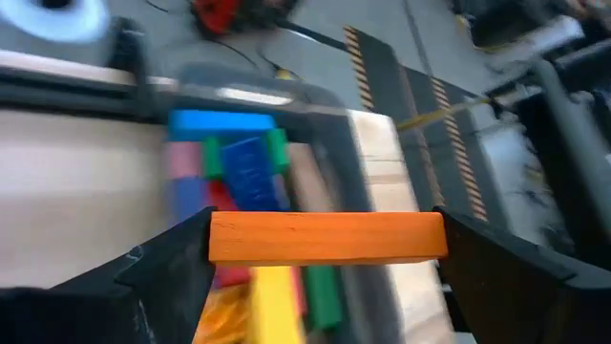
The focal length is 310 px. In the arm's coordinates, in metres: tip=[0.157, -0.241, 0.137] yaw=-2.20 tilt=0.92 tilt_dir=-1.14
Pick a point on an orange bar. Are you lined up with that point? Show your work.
Orange bar: pixel (326, 238)
Where the gripper would land, going straight down: (334, 223)
Error right in the picture ≈ -0.013 m
Error up in the picture ≈ -0.009 m
Picture right, in the arm's axes = (cos(yaw), sin(yaw)) = (cos(-2.20), sin(-2.20)) = (-0.589, -0.808)
Picture up, in the arm's axes = (-sin(yaw), cos(yaw)) = (0.808, -0.589)
Move = error right × picture right + error up × picture up = -0.013 × (-0.589, -0.808) + (-0.009) × (0.808, -0.589) = (0.000, 0.016) m
Goal = tip + move = (0.157, -0.241) + (0.000, 0.016) = (0.157, -0.225) m
Distance to move = √(0.000² + 0.016²) = 0.016 m
Lined up (within 0.02 m)? 0.016 < 0.02, so yes
